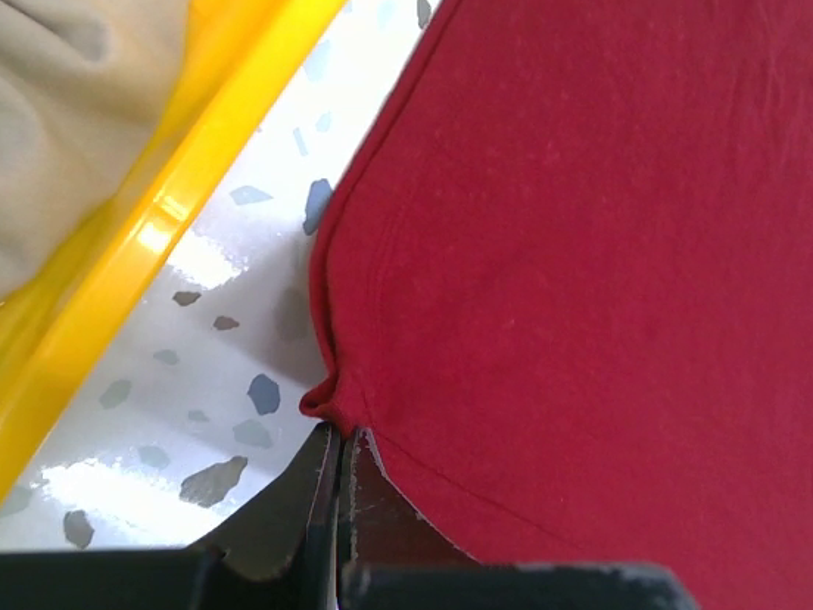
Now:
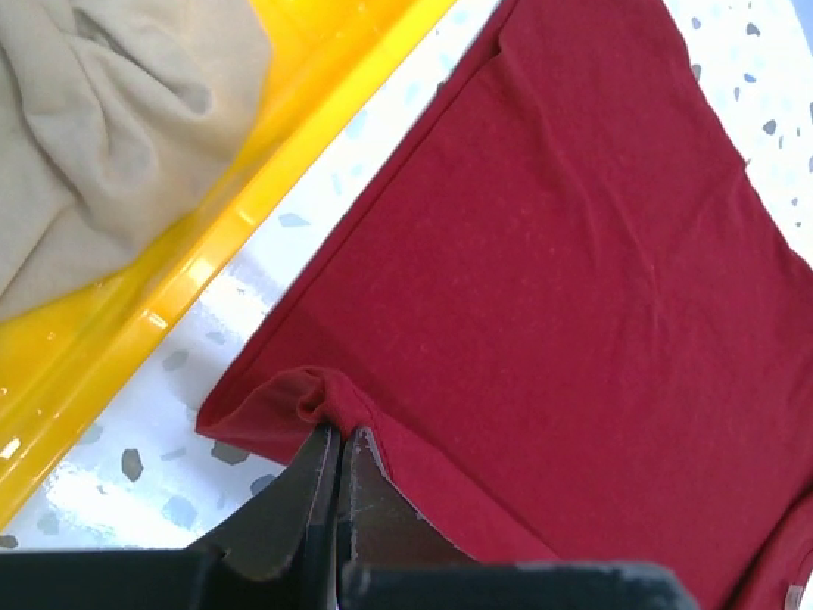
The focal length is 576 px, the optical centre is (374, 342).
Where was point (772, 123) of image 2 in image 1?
hidden
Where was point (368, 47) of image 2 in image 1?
out of view
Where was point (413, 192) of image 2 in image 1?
[397, 143]
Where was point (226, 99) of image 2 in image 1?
[133, 38]
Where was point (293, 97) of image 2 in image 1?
[230, 31]
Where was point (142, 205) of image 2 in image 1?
[30, 200]
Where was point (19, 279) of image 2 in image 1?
out of view
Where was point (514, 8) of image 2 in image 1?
out of view
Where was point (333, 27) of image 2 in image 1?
out of view
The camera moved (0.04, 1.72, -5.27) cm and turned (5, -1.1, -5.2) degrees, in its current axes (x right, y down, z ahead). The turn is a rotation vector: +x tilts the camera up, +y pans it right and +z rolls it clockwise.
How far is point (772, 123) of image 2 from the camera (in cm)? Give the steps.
Same point in image 1: hidden, so can't triangulate
Depth by eye ~ 44.6 cm
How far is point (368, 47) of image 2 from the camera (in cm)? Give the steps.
Same point in image 1: out of view, so can't triangulate
Depth by eye ~ 20.7 cm
